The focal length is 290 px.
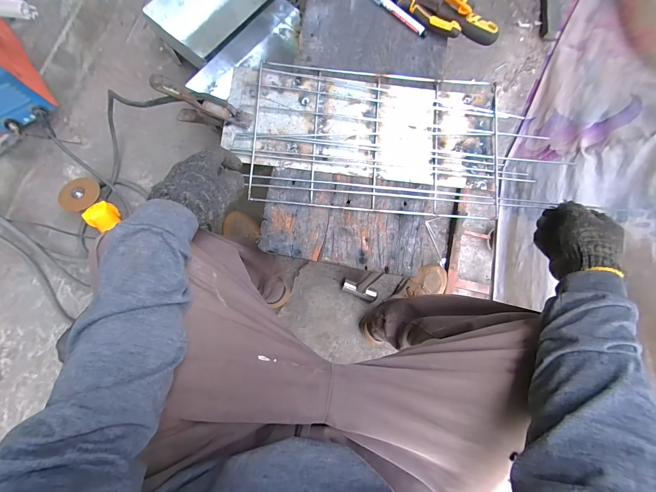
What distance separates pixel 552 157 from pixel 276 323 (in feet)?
2.390

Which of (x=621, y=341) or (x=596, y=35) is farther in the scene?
(x=596, y=35)

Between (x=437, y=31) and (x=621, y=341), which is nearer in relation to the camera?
(x=621, y=341)

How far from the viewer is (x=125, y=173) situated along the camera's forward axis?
2.773 ft

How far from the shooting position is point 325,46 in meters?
0.477

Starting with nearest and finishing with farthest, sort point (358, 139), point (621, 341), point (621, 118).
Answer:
1. point (621, 341)
2. point (358, 139)
3. point (621, 118)

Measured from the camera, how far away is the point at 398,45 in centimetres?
48.6

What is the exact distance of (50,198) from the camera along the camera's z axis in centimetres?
83.4

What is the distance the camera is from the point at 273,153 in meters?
0.447

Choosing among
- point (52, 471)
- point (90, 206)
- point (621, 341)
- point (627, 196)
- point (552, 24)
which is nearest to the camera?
point (52, 471)

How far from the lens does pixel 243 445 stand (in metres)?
0.358

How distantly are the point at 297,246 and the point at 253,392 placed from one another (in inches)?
7.84

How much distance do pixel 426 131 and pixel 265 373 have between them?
0.425 m

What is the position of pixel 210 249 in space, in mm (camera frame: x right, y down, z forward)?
(-165, 5, 403)

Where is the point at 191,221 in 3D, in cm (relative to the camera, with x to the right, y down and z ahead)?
(-15.0, -2.7, 31.6)

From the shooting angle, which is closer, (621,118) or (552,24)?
(621,118)

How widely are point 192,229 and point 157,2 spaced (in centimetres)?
82.9

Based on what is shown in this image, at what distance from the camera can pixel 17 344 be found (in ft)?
2.491

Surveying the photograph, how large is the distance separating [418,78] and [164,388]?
554 millimetres

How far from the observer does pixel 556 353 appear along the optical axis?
0.302 metres

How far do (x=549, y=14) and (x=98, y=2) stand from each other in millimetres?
1401

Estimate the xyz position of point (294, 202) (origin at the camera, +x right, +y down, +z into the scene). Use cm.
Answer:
(-5.0, -6.6, 44.0)

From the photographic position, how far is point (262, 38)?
0.819 meters
